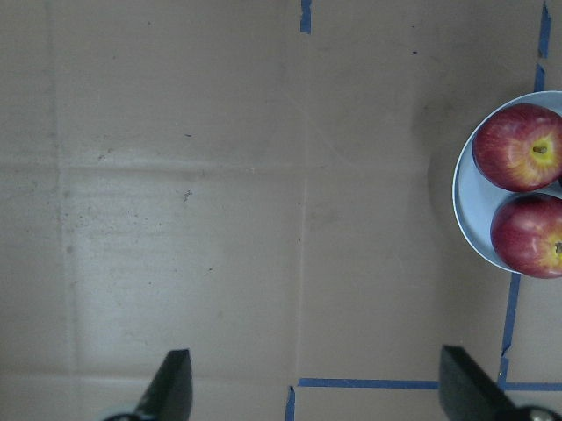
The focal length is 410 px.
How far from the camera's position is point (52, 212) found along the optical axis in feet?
1.381

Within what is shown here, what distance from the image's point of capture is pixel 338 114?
40.7 centimetres

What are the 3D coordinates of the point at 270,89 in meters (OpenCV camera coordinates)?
(-0.012, -0.121, 0.402)

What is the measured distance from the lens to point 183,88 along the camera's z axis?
15.81 inches

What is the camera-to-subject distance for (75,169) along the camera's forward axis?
1.358ft

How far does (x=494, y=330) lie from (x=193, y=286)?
0.331m

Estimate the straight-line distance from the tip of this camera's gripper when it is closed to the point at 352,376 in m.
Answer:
0.326

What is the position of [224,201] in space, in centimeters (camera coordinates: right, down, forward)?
(-5.9, -1.1, 42.0)

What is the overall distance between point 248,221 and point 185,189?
72 mm

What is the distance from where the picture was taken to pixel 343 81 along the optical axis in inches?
15.80

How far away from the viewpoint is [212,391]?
1.492ft

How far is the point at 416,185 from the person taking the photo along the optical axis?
1.374 ft

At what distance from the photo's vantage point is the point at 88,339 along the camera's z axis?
17.46 inches

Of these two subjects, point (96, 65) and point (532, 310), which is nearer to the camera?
point (96, 65)

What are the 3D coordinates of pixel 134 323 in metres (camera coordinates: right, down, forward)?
(-0.159, 0.121, 0.441)

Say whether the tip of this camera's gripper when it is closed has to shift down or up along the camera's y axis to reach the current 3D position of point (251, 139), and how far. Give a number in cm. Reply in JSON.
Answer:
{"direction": "up", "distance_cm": 13.1}

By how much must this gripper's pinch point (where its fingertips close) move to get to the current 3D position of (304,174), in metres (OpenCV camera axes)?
(0.010, -0.095, 0.256)

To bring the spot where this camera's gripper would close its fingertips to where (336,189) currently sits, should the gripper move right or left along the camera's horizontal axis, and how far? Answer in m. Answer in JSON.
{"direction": "right", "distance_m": 0.044}

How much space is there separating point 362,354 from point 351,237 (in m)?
0.134

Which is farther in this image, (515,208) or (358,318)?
(358,318)

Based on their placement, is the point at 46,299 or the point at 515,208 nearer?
the point at 515,208

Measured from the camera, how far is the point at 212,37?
39.4 cm

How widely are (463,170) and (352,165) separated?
11.0 cm

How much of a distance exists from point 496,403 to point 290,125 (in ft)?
1.091

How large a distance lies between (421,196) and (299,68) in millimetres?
179
